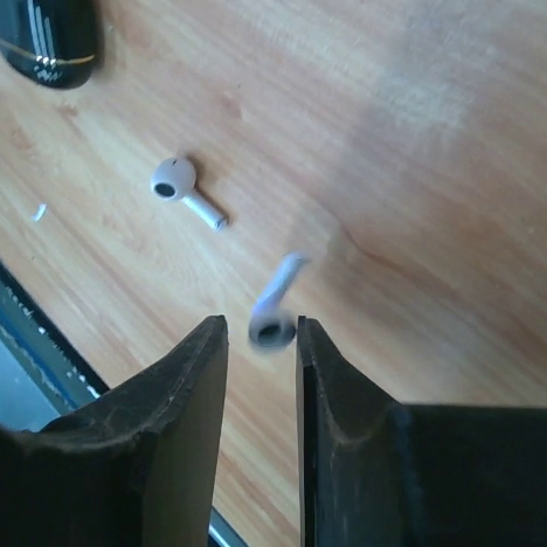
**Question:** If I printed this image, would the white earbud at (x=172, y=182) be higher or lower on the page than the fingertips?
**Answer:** Higher.

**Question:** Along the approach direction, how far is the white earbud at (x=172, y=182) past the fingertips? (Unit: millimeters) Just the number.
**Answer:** 52

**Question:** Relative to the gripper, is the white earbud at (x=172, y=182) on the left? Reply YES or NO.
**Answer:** YES.

